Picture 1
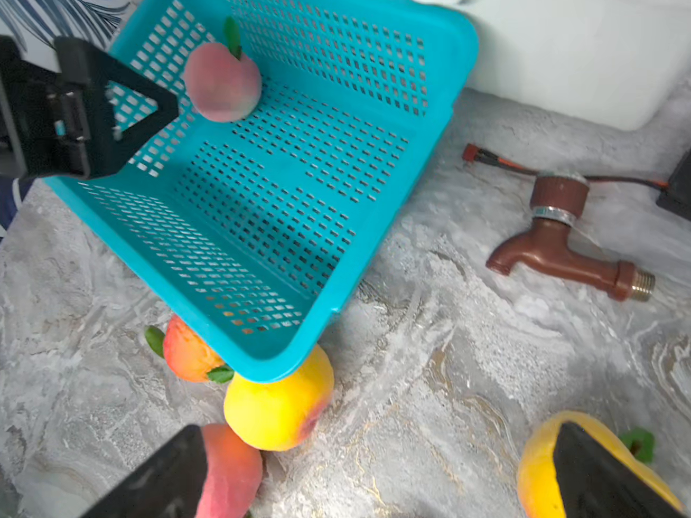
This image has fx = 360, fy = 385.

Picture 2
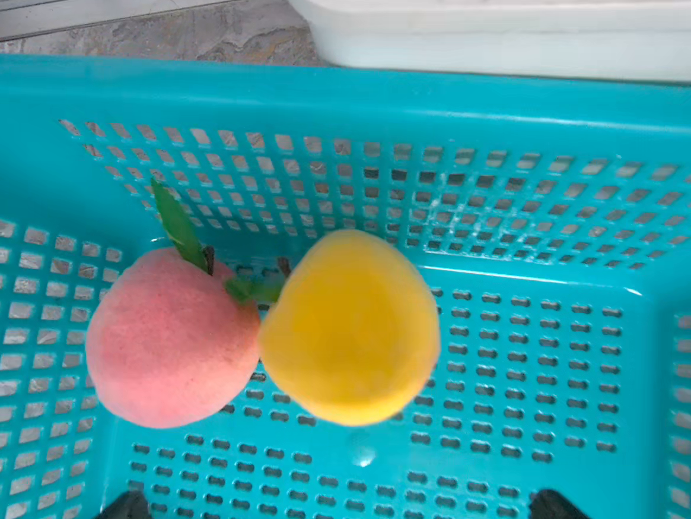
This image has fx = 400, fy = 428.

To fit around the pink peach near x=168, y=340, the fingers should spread 6.5 cm.
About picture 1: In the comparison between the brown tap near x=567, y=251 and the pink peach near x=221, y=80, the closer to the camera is the brown tap.
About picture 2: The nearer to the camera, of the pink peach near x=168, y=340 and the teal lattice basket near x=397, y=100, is the teal lattice basket.
